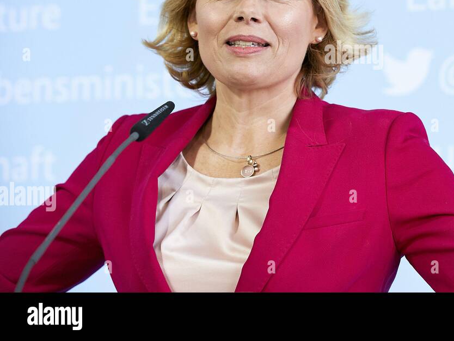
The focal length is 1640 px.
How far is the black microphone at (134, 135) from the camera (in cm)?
150.6
